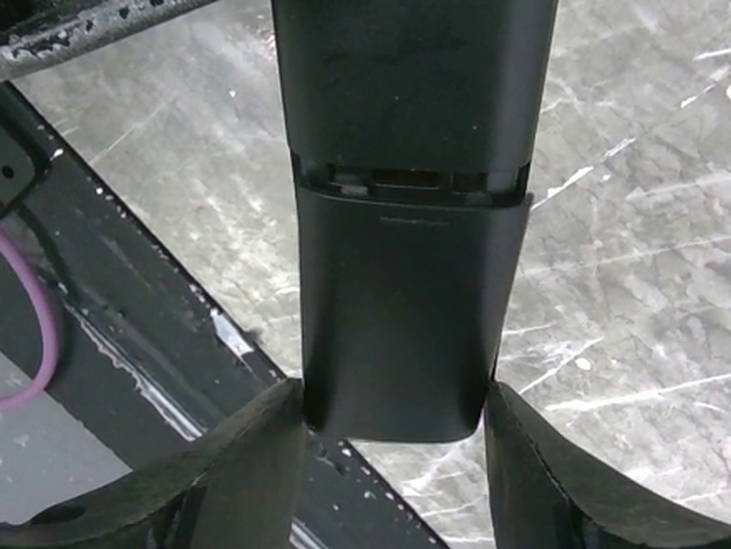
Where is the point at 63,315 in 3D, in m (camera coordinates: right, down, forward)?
(-0.161, 0.023, 0.359)

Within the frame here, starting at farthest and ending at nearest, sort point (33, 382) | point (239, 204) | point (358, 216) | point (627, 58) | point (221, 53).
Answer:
point (33, 382) → point (239, 204) → point (221, 53) → point (627, 58) → point (358, 216)

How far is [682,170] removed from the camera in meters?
0.283

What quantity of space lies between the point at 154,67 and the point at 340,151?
23.2 cm

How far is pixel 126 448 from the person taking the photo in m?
0.389

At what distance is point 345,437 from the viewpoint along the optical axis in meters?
0.143

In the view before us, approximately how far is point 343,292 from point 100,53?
0.241 m

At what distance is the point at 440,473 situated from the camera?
14.46 inches

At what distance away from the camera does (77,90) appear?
0.315 metres

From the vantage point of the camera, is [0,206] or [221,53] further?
[0,206]

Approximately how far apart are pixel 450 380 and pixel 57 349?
29.2 cm

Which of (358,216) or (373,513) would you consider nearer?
(358,216)

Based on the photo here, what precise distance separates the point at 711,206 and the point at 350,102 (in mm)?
248

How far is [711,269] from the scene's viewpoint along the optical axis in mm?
298

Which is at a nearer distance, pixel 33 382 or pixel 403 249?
pixel 403 249

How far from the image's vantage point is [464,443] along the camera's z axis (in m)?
0.357

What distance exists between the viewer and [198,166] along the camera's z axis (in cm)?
32.0

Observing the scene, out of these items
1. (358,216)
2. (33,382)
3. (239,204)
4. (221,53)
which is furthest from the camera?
(33,382)

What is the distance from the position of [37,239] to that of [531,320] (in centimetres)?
25.6

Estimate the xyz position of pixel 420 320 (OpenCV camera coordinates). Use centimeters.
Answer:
(1.1, 0.9, 12.4)

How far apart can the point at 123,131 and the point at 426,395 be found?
242 millimetres

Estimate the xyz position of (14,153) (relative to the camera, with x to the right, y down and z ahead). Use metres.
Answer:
(-0.165, -0.057, 0.323)

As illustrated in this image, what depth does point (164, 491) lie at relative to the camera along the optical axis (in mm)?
83
